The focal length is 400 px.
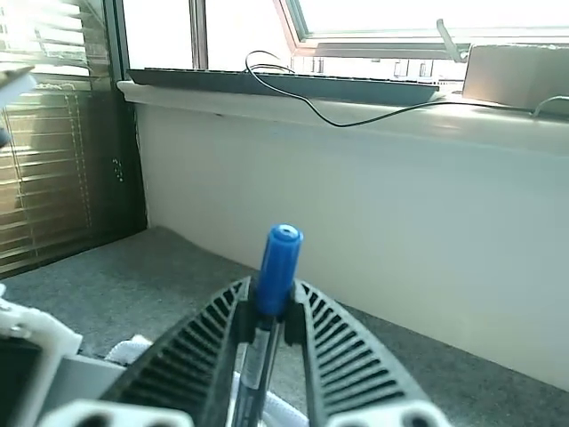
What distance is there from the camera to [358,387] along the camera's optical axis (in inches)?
3.31

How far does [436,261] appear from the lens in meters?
0.451

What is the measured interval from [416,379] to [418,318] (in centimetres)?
8.3

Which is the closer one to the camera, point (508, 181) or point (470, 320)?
point (508, 181)

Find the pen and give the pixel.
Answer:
[280, 253]

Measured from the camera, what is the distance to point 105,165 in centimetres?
70.6

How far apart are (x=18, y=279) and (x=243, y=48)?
1.991ft

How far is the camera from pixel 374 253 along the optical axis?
496mm

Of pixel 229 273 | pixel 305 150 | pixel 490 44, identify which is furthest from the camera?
pixel 229 273

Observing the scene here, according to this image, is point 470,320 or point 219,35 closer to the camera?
point 470,320

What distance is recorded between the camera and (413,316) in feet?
1.606

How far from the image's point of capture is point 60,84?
0.633m

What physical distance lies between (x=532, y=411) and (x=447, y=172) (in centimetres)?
24.5

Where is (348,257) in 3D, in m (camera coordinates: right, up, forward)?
(0.070, -0.057, 0.520)

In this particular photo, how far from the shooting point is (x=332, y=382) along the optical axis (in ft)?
0.281

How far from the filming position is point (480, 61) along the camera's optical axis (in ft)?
1.223

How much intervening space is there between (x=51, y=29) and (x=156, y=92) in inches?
7.42

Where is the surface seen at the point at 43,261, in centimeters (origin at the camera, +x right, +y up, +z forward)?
(-42.4, -8.1, 67.7)
